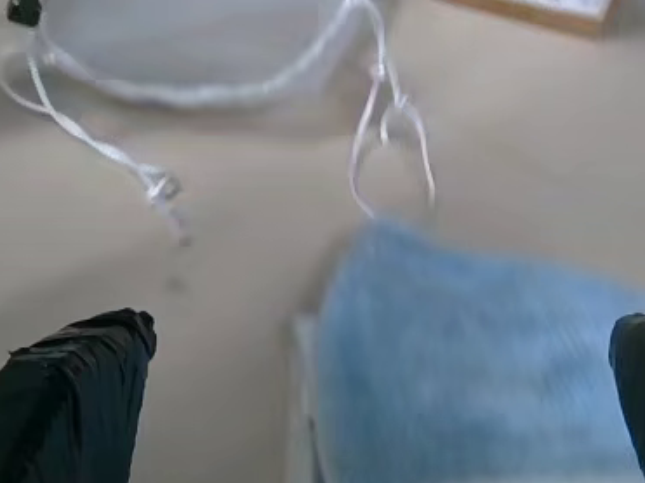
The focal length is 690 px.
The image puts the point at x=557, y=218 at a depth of 32 centimetres.
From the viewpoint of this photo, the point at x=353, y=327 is 24 centimetres away.
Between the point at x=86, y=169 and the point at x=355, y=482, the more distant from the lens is the point at x=86, y=169.
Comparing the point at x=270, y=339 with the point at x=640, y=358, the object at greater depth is the point at x=270, y=339.
